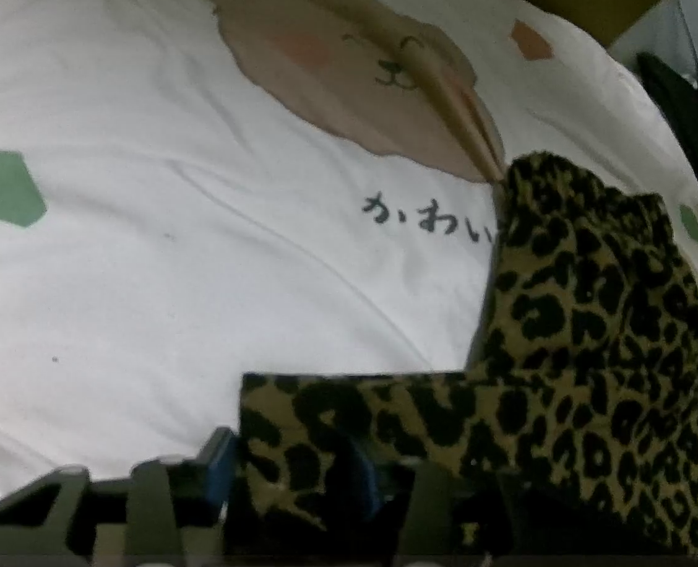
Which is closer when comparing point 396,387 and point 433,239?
point 396,387

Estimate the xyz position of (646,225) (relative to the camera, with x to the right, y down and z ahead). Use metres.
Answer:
(0.180, -0.039, 0.232)

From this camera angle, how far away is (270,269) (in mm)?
173

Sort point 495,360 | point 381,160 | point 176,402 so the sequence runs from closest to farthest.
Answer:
point 176,402
point 495,360
point 381,160

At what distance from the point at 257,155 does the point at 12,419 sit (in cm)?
14.4

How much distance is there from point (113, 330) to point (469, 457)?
138 millimetres

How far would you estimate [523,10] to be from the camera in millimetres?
409

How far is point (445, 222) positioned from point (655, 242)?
140 mm

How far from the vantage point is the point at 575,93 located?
359 mm

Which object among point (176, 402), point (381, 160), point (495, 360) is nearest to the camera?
point (176, 402)

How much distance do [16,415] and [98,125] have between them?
126 mm

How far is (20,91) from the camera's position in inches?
6.43

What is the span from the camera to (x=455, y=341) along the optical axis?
193mm

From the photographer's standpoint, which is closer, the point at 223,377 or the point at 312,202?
the point at 223,377

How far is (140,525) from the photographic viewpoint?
6.6 cm

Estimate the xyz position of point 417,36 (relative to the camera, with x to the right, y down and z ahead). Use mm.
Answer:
(45, -152, 251)

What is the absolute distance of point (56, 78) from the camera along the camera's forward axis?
173 mm

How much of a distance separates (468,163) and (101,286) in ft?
0.64

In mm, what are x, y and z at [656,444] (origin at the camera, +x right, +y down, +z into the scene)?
(169, 79, 195)

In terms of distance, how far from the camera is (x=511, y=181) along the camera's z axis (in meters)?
0.23

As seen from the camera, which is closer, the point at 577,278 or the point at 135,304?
the point at 135,304

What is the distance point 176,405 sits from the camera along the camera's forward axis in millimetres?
140

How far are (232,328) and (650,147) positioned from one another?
1.512ft
